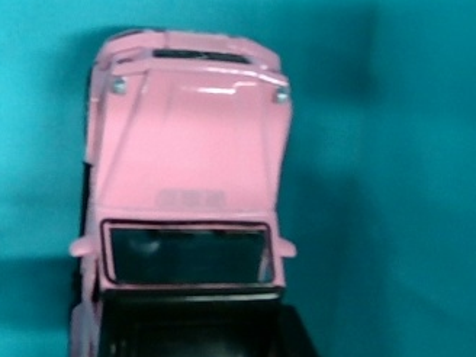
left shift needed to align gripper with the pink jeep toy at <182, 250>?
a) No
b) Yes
a
